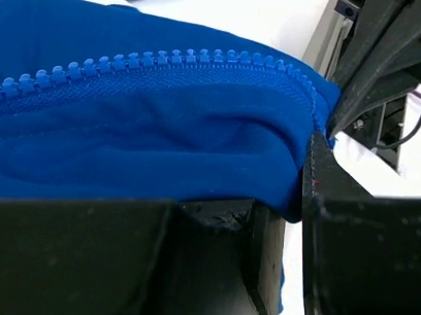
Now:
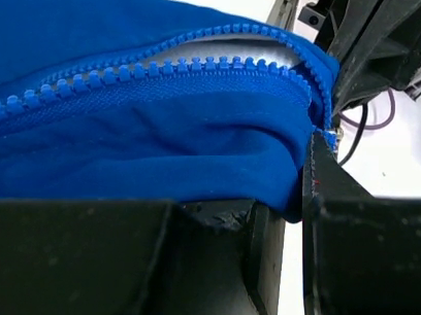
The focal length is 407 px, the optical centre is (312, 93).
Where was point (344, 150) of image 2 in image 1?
[410, 124]
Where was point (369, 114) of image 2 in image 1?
out of view
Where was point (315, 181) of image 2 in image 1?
on the gripper
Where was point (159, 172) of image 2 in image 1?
moved
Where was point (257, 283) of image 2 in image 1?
on the gripper
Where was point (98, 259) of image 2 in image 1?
on the gripper
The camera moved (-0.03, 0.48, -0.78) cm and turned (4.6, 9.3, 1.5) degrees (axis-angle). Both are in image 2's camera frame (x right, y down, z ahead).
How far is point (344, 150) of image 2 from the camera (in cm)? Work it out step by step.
Match in image 1: (410, 124)
Lens distortion: small
With the camera's turn undone = (410, 124) rotated by (-4.6, -9.3, -1.5) degrees = (344, 154)
Parallax in y = 154 - 150 = 4 px, too small to triangulate
Estimated depth ≈ 58.9 cm
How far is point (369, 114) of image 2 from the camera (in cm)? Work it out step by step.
Match in image 1: out of view, so can't triangulate
Estimated depth ≈ 69.5 cm
